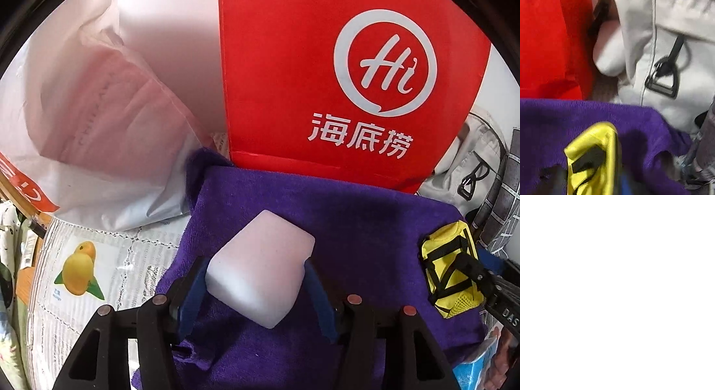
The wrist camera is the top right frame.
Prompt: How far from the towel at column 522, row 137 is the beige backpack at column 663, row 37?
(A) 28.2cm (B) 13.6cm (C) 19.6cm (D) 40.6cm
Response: (C)

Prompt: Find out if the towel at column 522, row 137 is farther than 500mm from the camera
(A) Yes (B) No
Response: (B)

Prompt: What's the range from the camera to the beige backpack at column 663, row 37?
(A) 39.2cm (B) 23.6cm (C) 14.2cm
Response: (C)

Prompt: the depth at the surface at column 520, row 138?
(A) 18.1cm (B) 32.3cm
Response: (A)

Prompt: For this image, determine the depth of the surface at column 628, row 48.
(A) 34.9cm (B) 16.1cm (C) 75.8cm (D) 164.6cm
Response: (B)

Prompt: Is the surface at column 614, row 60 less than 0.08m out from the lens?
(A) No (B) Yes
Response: (A)

